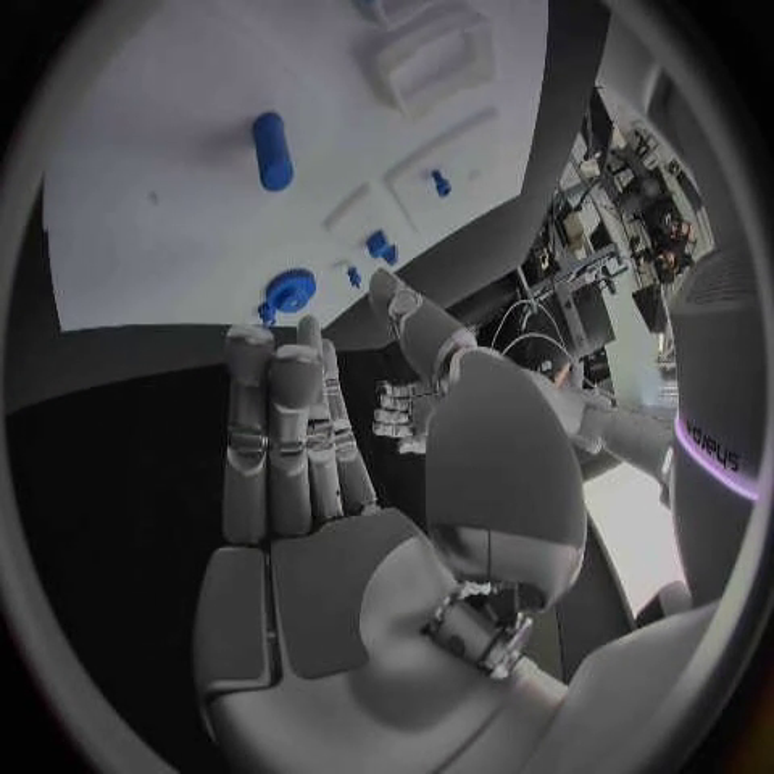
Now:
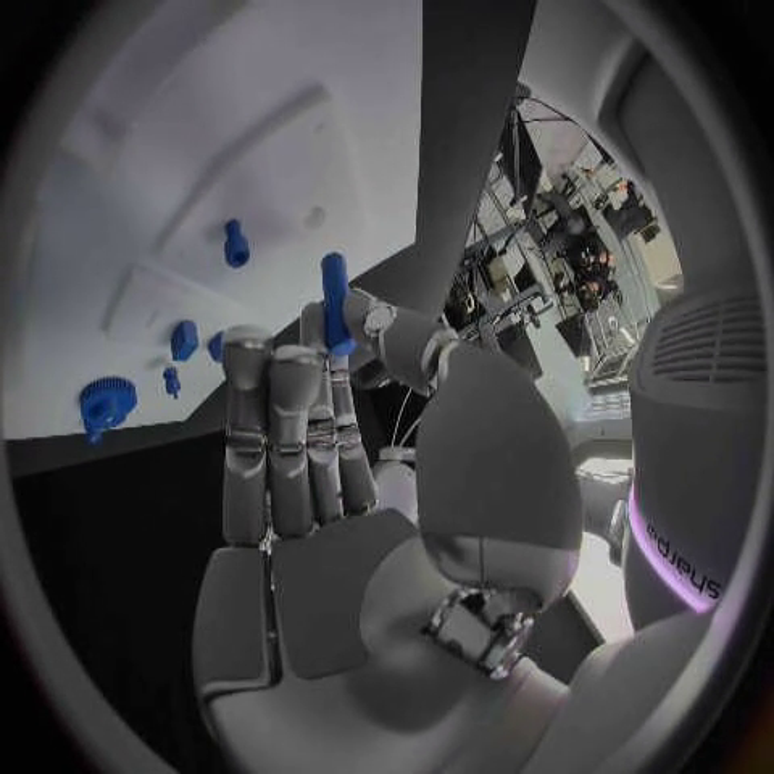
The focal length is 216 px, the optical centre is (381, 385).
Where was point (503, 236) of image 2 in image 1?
[579, 191]
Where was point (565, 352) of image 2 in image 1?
[639, 324]
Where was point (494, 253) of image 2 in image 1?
[569, 209]
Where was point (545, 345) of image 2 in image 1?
[620, 313]
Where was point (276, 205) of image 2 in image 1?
[459, 166]
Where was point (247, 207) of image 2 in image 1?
[446, 164]
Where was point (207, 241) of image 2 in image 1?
[418, 178]
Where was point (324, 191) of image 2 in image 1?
[482, 162]
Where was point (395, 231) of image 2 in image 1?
[509, 189]
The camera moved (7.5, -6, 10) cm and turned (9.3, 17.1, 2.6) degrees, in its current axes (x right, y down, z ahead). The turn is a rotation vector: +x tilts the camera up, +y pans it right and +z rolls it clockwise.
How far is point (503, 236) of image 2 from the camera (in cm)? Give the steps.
Match in image 1: (579, 191)
Lens distortion: too large to triangulate
Estimated depth ≈ 112.3 cm
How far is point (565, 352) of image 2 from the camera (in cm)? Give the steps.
Match in image 1: (639, 324)
Lens distortion: too large to triangulate
Estimated depth ≈ 232.5 cm
